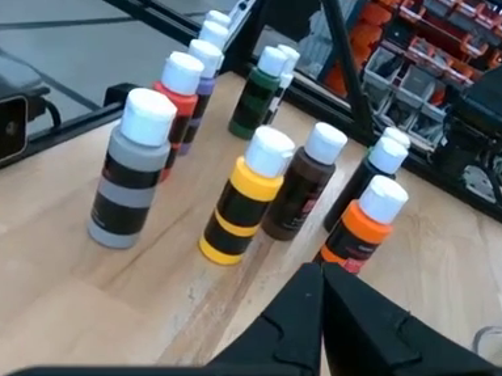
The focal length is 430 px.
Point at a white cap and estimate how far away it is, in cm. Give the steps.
Location: (148, 117)
Opposite edges: (138, 143), (155, 92)
Size in pixels = √((155 - 138)² + (143 - 92)²) = 54 px
Real size ≈ 2.9 cm
Depth = focal length · real size / size in pixels = 430 · 2.9 / 54 = 23.1 cm
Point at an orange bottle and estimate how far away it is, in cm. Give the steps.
Location: (361, 231)
Opposite edges: (344, 214), (383, 240)
Size in pixels = √((383 - 344)² + (240 - 214)²) = 47 px
Real size ≈ 3.2 cm
Depth = focal length · real size / size in pixels = 430 · 3.2 / 47 = 29.3 cm
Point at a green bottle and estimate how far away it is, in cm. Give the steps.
Location: (265, 75)
Opposite edges: (238, 137), (277, 50)
Size in pixels = √((277 - 238)² + (137 - 50)²) = 95 px
Real size ≈ 10.1 cm
Depth = focal length · real size / size in pixels = 430 · 10.1 / 95 = 45.7 cm
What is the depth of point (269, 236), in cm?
35.2
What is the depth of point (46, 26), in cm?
243.4
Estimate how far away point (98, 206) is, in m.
0.256
